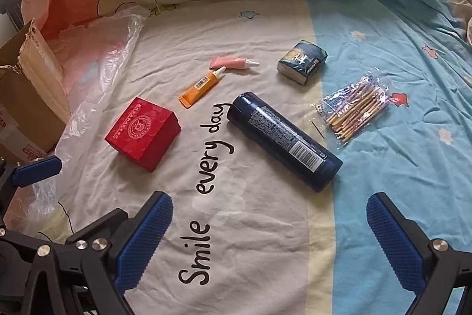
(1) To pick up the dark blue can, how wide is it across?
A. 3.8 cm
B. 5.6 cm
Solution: A
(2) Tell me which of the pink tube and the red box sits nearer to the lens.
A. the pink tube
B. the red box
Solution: B
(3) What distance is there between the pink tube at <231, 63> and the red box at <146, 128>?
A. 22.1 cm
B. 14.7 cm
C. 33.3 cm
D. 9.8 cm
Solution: B
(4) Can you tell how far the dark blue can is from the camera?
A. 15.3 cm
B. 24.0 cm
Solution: B
